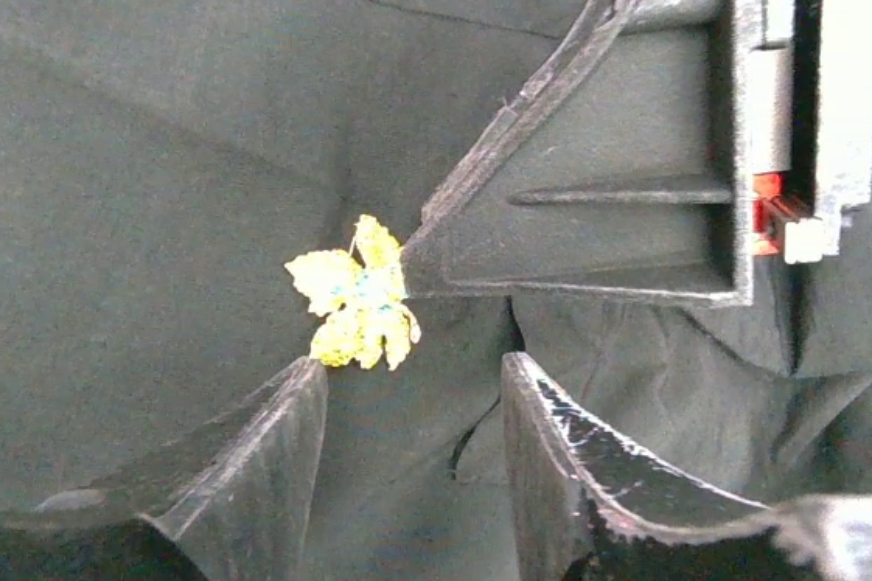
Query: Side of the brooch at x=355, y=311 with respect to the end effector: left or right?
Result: Left
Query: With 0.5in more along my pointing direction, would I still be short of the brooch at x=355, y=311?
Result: Yep
